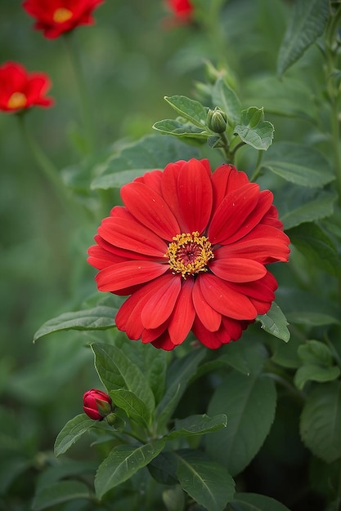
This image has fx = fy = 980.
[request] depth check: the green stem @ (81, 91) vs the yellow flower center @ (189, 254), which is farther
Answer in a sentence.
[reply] The green stem sits farther back.
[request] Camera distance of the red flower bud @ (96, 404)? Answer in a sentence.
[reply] It's about 357 millimeters away.
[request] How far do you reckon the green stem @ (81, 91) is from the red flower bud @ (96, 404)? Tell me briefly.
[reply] ~207 millimeters
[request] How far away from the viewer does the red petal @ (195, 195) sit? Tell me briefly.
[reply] 363 millimeters, roughly.
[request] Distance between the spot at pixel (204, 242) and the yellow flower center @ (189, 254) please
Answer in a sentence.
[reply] They're about 8 millimeters apart.
